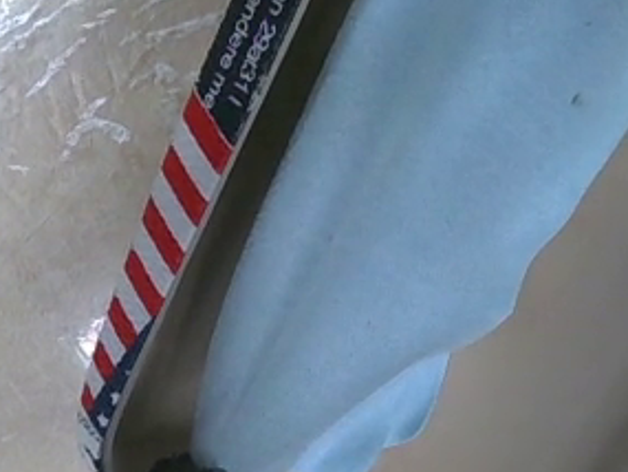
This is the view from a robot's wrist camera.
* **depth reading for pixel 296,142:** 0.129 meters.
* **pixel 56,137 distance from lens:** 0.167 meters.
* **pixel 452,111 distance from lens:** 0.141 meters.
